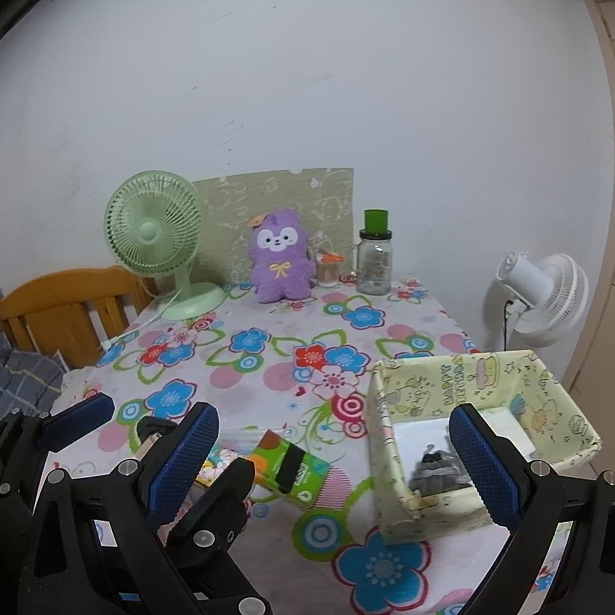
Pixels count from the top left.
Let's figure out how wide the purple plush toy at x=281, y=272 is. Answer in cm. 12.7 centimeters
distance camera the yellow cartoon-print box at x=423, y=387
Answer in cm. 28.9 centimeters
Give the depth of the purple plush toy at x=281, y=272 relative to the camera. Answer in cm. 60.6 centimeters
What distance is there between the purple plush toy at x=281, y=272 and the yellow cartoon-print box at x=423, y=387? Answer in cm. 41.6 centimeters
